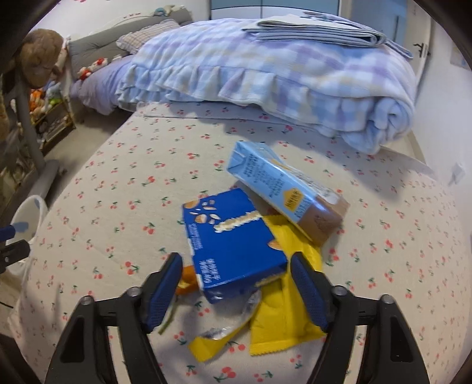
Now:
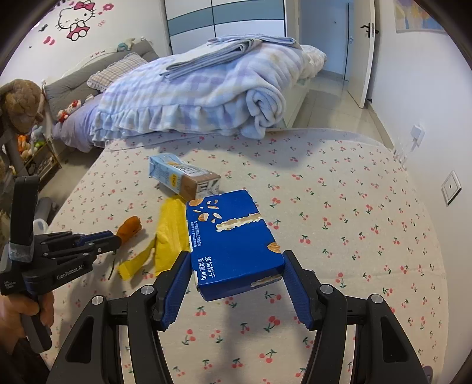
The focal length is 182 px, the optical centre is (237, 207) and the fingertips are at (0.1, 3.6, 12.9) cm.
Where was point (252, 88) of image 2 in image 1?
[394, 97]
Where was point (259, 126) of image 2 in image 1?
[378, 143]
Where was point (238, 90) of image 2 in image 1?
[377, 91]
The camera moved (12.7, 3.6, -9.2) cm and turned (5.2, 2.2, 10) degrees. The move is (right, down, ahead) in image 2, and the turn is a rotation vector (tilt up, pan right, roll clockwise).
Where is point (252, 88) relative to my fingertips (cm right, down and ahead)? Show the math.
Match in image 1: (394, 97)
Lens distortion: too large to triangulate
Depth by eye: about 22.7 cm
Right of the camera: about 2.2 cm
Down from the camera: about -17.7 cm
Offset = (right, down, depth) - fingertips = (2.2, -17.7, 22.7) - (0.1, 3.6, 12.9) = (2.1, -21.3, 9.8) cm
Between the fingers? no
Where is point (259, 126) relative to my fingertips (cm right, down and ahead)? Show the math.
Match in image 1: (378, 143)
Lens distortion: too large to triangulate
Depth by eye: about 28.7 cm
Right of the camera: about 3.7 cm
Down from the camera: about -13.8 cm
Offset = (right, down, depth) - fingertips = (3.7, -13.8, 28.7) - (0.1, 3.6, 12.9) = (3.6, -17.4, 15.8) cm
Between the fingers? no
